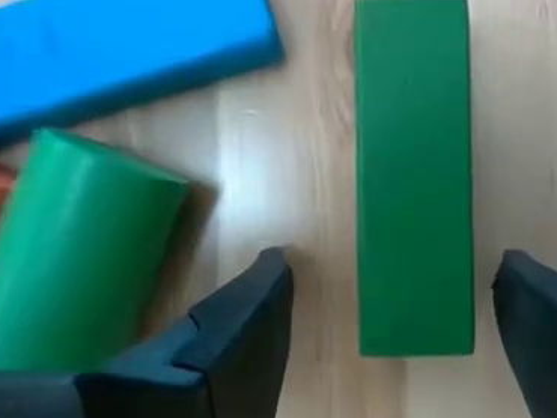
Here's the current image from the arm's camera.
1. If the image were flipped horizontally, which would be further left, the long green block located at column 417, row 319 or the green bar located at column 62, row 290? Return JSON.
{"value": "the long green block"}
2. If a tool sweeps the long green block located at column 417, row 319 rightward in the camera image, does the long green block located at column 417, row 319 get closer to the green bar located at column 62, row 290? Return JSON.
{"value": "no"}
